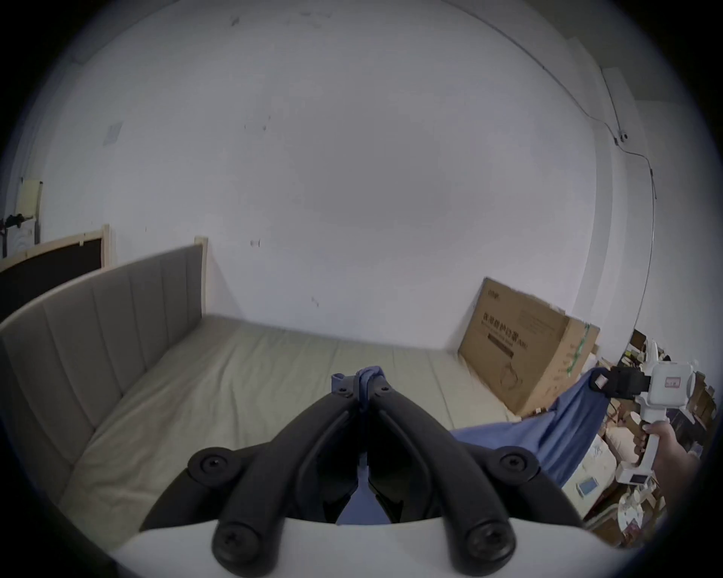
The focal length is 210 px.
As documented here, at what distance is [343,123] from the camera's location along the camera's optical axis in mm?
800

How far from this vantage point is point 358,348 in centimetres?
104.2

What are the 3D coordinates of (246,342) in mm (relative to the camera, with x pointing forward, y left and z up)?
(828, 502, -229)

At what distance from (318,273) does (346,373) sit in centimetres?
47.4

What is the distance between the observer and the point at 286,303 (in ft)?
3.338

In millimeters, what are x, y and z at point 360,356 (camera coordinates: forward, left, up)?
(980, 5, -315)

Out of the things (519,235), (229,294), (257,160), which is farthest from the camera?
(519,235)

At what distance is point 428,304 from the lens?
1.146 metres

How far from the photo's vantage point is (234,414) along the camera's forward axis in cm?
47.8

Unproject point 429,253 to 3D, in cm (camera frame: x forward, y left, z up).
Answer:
(105.7, -34.7, 19.0)

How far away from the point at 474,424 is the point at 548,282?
134.0 cm

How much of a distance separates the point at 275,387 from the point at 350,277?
60.0 cm

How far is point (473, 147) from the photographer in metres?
0.909

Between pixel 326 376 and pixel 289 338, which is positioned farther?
pixel 289 338

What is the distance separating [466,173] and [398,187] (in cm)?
41.0

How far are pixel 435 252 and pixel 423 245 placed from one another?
77mm

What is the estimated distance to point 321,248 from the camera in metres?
0.968

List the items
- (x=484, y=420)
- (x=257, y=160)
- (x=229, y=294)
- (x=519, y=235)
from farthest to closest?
(x=519, y=235), (x=229, y=294), (x=257, y=160), (x=484, y=420)

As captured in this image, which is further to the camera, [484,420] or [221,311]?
[221,311]

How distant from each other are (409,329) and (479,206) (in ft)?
2.627

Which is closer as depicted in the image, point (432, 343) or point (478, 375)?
point (478, 375)

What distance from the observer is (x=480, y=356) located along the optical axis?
1.071m

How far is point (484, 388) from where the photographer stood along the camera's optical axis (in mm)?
900
